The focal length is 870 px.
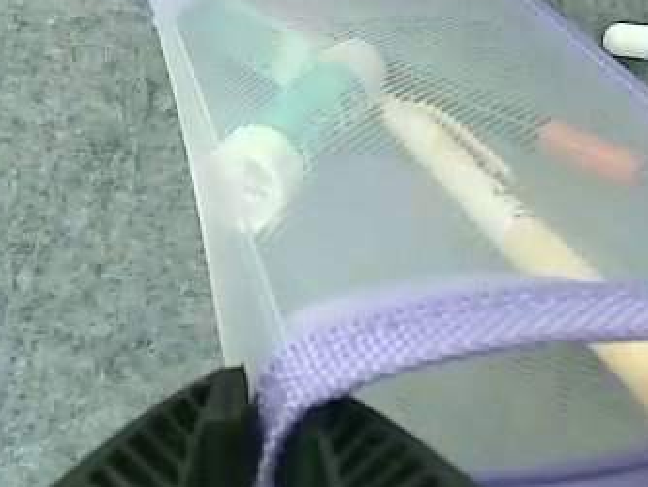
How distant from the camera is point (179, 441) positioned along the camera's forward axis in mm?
114

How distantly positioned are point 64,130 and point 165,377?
0.285 ft

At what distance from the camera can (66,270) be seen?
28.2cm

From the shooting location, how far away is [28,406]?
0.278 meters

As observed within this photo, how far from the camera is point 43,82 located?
285mm

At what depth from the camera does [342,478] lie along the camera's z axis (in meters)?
0.107

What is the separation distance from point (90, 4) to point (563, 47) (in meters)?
0.155

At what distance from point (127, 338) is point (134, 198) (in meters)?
0.046

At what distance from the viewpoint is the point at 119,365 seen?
0.283 meters

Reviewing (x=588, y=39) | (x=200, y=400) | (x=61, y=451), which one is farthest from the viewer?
(x=588, y=39)

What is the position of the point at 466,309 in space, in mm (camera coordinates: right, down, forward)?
(20, 9, 123)

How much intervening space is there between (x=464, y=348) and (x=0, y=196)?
0.204 meters

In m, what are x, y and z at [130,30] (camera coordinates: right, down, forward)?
(-0.064, -0.071, 0.291)

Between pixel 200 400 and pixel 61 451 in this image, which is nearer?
pixel 200 400

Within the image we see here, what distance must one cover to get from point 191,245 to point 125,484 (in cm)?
18.9

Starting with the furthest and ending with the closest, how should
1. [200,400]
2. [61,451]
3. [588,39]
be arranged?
[588,39]
[61,451]
[200,400]

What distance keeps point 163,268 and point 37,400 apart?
0.189 ft

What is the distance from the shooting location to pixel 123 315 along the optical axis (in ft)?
0.932

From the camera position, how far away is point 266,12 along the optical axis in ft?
0.866

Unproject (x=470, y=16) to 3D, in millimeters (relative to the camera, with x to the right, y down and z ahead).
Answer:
(48, -74, 286)

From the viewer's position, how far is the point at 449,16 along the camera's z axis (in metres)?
0.279
